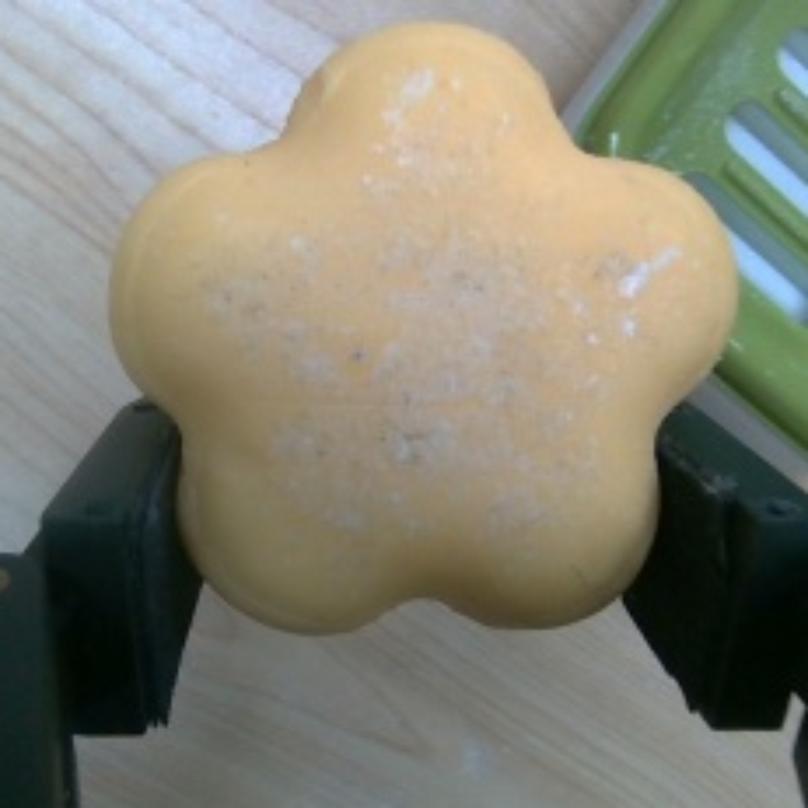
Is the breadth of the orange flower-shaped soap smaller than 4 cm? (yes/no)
No.
